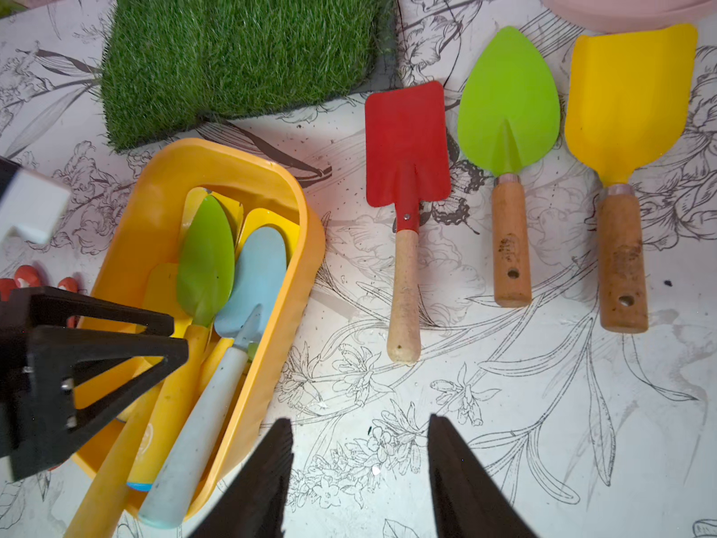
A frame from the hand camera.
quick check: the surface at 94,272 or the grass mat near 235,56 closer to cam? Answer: The grass mat near 235,56
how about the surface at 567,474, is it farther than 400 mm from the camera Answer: No
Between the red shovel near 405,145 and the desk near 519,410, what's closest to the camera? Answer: The desk
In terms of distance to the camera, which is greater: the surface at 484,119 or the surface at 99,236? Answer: The surface at 99,236
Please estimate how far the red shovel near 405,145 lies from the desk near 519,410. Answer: 201 mm
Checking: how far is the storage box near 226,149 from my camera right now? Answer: 226 mm
